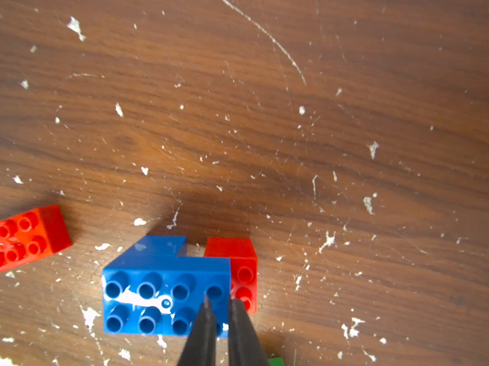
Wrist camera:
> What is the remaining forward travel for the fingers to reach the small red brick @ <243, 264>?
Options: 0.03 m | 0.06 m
0.03 m
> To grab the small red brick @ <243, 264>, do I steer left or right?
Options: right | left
right
